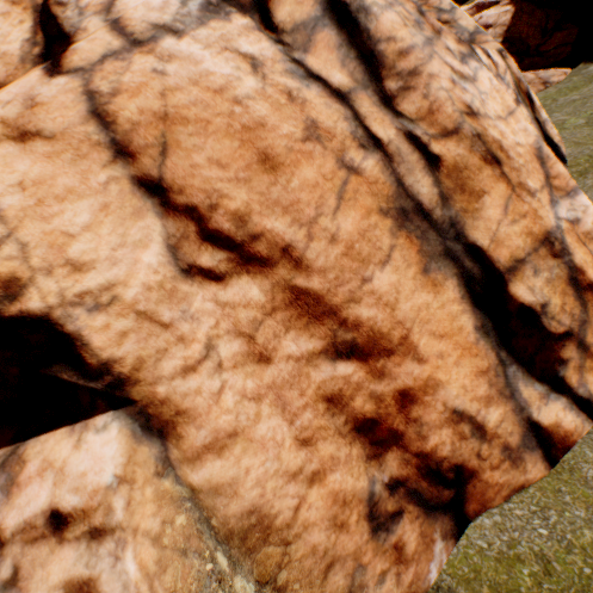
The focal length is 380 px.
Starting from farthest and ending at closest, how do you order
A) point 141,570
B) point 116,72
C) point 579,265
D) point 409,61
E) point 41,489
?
point 579,265 → point 409,61 → point 116,72 → point 41,489 → point 141,570

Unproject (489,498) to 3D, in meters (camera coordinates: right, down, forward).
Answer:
(2.39, 2.53, 4.84)

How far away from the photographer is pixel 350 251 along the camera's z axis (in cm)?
450

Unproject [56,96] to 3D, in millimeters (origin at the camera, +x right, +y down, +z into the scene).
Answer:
(-2376, -1972, 3694)

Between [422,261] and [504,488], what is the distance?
303 cm

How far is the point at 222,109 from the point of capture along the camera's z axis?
420 cm

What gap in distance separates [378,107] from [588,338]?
4.33m

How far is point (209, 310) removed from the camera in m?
3.72

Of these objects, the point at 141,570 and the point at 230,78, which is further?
the point at 230,78

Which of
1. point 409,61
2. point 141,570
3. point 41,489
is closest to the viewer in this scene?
point 141,570

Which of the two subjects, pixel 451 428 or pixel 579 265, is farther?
pixel 579 265

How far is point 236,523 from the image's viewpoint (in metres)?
3.46

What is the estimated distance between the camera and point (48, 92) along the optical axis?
369cm

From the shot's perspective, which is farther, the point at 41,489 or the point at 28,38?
the point at 28,38

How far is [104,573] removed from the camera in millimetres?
2282

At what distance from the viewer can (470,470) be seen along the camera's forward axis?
15.5 ft

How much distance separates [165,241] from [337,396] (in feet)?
8.05

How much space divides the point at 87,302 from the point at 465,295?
14.3 feet

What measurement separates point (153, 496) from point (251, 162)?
3.36m

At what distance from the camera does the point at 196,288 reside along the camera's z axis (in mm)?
3711

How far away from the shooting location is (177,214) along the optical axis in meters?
3.79

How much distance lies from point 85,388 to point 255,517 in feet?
6.51

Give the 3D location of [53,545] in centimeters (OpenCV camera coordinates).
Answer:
(-165, 169, 242)
